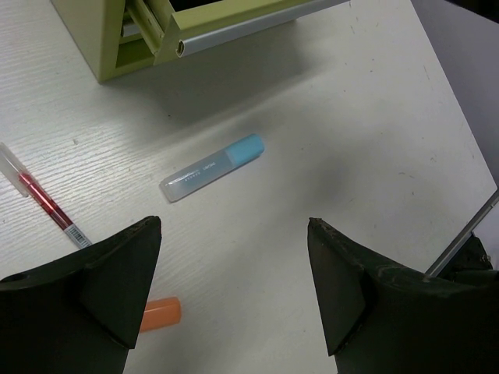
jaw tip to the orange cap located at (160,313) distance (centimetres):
16
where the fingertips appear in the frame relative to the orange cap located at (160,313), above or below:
above
